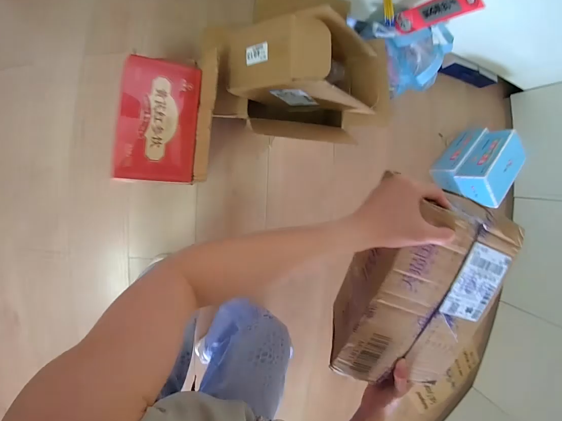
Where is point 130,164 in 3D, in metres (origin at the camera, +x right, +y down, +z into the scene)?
(-0.280, -0.087, 0.531)

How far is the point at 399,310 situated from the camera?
35.9 cm

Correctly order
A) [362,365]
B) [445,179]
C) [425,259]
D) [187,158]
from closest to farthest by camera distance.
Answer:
[425,259] < [362,365] < [187,158] < [445,179]

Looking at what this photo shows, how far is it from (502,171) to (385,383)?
0.740m

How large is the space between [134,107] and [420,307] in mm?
579

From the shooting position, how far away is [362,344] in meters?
0.379

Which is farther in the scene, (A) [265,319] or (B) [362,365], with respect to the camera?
(A) [265,319]

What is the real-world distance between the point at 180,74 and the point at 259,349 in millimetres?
547

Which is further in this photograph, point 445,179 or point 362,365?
point 445,179

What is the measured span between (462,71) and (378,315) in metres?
1.001

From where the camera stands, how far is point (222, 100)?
0.694 meters

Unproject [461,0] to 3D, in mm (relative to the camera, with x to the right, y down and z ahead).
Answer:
(383, -417, 442)

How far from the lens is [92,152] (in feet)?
2.516

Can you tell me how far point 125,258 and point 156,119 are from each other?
46.0cm

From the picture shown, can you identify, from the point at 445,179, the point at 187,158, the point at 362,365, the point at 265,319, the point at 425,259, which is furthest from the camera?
the point at 445,179

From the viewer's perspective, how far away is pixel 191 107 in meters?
0.605

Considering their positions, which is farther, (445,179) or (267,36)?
(445,179)

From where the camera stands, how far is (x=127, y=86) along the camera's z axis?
0.516 m

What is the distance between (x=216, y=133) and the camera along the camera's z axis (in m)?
0.835

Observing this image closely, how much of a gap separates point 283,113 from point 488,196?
0.649 m

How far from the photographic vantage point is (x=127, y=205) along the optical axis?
0.802m

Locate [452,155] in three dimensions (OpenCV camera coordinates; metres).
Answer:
(0.582, -0.182, 0.921)

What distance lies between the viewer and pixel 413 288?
34.6cm
